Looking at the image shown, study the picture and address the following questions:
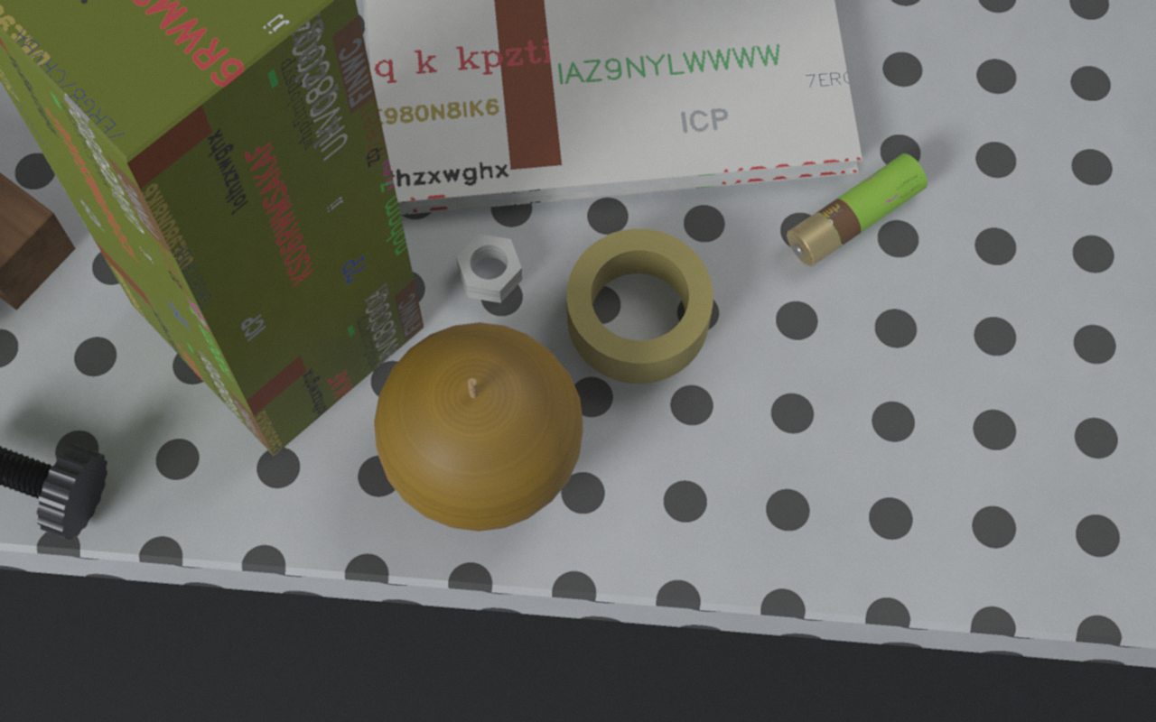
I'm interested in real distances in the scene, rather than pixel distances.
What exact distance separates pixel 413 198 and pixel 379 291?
6.7cm

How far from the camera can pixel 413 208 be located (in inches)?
24.64

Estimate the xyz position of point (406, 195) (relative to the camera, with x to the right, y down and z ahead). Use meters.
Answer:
(-0.058, -0.056, 0.617)

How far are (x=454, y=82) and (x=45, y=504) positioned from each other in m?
0.199

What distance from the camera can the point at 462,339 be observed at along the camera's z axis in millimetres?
551

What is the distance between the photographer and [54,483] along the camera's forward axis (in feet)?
1.845

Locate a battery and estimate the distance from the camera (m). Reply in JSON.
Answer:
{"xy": [857, 209], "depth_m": 0.611}

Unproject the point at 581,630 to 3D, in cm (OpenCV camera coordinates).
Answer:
(0.2, 20.2, 136.8)

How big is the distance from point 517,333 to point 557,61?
12.2 cm

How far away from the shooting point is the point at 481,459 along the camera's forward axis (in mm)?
537

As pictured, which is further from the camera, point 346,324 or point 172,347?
point 172,347

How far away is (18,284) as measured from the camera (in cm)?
60.4

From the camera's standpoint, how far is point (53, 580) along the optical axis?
4.532 ft

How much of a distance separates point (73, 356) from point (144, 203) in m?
0.201

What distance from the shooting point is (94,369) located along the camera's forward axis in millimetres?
606

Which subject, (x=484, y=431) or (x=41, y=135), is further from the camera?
(x=484, y=431)

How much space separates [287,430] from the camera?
0.587 m

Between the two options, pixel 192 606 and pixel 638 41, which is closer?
pixel 638 41
